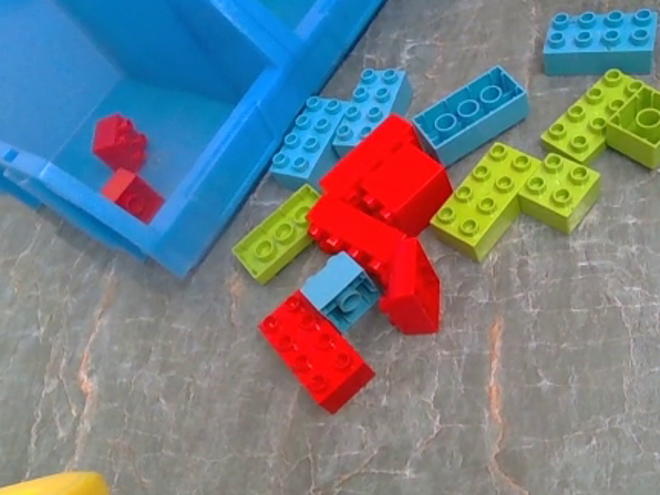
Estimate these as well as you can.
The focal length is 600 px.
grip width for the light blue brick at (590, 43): 3.7 cm
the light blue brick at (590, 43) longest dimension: 6.2 cm
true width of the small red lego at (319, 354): 3.1 cm
